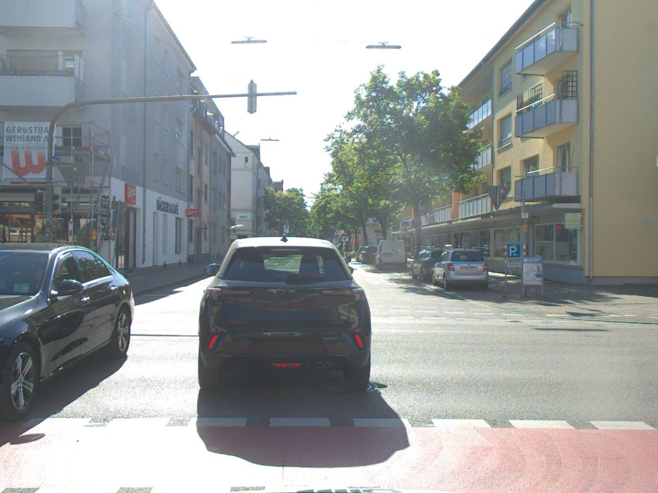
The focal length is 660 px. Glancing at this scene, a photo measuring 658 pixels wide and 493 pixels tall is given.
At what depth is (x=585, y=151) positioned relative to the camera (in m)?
26.4

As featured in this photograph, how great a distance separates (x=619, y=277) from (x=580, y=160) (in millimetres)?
4656

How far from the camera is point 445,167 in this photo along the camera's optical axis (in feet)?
108

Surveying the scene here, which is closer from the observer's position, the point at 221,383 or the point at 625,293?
the point at 221,383

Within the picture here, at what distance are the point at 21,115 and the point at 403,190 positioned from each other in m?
18.4

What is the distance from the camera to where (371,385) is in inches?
254

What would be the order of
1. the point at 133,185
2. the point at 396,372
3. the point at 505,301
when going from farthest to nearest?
the point at 133,185, the point at 505,301, the point at 396,372

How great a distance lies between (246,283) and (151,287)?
18.5m

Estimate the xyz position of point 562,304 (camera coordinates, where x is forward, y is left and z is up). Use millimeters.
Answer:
(18699, -6510, -1542)

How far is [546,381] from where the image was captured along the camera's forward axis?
7.35 meters

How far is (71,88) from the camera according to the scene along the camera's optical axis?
962 inches

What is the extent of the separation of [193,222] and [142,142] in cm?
1512

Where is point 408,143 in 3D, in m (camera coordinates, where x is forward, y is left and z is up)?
(32.69, -3.88, 4.80)

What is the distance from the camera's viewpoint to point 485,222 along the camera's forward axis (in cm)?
4152

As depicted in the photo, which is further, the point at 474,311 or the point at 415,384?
the point at 474,311

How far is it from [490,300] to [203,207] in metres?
32.2

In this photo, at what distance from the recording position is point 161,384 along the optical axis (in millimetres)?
6975

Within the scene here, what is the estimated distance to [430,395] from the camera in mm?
6721

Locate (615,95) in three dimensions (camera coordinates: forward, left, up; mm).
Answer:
(26452, -11306, 5699)

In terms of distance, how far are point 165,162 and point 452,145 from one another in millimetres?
15383

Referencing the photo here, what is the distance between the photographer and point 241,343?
634 centimetres

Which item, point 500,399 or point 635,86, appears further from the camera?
point 635,86

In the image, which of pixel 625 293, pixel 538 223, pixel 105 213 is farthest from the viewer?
pixel 538 223
